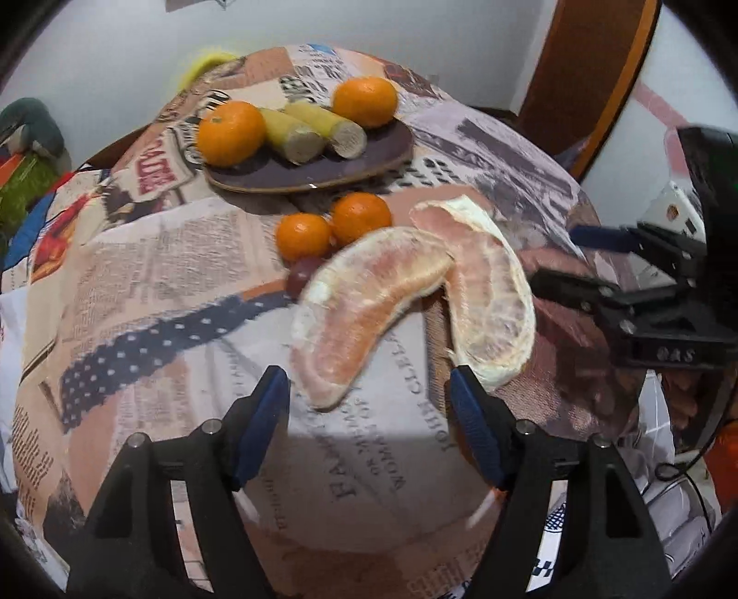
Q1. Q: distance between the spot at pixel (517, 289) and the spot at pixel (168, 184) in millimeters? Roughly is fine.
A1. about 278 millimeters

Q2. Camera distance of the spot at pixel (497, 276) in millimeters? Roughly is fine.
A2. about 139 millimeters

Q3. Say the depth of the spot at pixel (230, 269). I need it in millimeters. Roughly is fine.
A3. about 158 millimeters

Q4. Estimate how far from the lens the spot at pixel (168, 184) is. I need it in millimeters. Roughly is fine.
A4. about 189 millimeters

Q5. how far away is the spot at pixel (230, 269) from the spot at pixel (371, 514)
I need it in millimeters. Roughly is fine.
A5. about 151 millimeters

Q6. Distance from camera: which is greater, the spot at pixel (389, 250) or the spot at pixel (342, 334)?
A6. the spot at pixel (389, 250)

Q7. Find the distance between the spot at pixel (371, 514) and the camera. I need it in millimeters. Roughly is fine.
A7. about 91 millimeters

